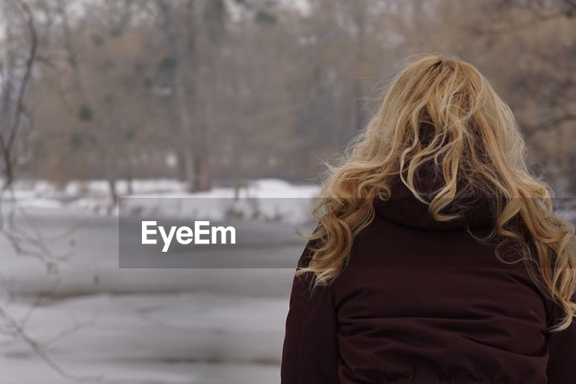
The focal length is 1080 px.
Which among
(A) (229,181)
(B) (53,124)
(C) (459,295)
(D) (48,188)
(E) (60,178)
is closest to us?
(C) (459,295)

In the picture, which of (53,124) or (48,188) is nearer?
(48,188)

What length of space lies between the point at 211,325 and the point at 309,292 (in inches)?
639

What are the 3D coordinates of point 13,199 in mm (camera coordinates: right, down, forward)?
(-1366, 35, 5323)

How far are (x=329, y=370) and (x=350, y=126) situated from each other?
44.1 metres

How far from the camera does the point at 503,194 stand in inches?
64.6

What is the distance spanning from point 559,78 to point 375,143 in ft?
56.9

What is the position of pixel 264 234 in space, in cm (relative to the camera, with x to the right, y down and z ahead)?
(-71, 127, 3173)

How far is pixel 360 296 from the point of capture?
5.35 feet

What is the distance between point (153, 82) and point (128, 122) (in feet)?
6.85

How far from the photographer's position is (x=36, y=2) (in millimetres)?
8612

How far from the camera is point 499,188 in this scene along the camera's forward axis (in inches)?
64.2

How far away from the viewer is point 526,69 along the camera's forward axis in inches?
997

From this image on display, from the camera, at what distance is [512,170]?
5.50ft

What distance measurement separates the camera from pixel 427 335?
1552 mm

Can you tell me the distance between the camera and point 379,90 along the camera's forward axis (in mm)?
2121

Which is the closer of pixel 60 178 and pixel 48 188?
pixel 48 188

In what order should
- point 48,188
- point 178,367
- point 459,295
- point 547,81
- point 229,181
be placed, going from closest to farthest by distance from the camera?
point 459,295 < point 48,188 < point 178,367 < point 547,81 < point 229,181

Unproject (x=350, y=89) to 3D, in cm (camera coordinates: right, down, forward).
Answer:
(255, -418, 4411)

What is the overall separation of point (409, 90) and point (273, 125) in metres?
39.1

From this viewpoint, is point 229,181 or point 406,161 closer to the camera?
point 406,161

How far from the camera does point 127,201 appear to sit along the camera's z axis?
38.2m

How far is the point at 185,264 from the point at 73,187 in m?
16.0
